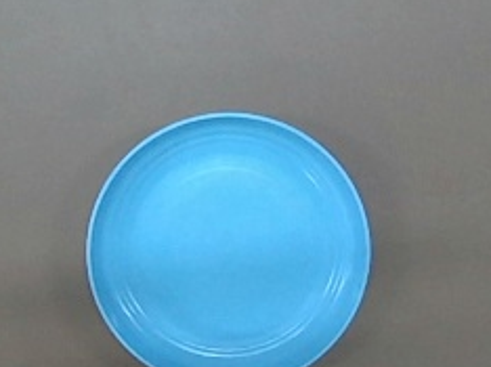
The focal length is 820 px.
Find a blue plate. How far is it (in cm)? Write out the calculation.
Position in the image: (229, 250)
Edges: (89, 251), (370, 251)
Size in the image = 370 - 89 = 281 px
Physical size ≈ 19.6 cm
Distance from the camera = focal length * physical size / size in the image = 820 * 19.6 / 281 = 57.2 cm
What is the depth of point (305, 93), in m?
0.576
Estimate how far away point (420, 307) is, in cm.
59.9
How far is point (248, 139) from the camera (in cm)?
56.6
